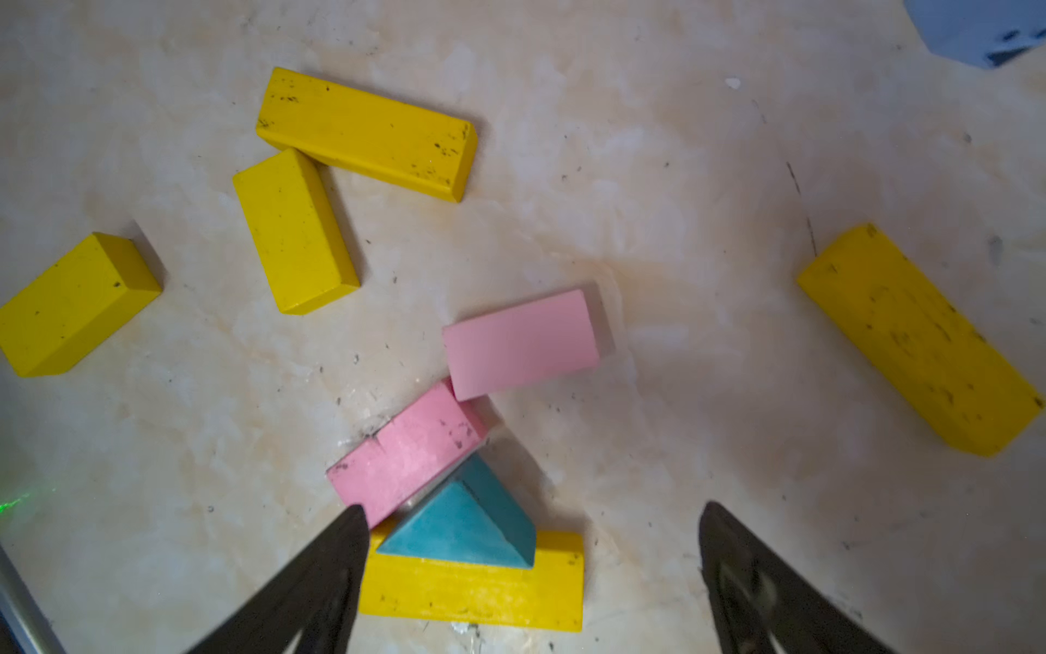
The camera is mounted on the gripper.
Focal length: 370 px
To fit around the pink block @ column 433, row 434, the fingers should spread 2.8 centimetres.
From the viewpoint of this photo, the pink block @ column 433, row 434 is 15.1 centimetres away.
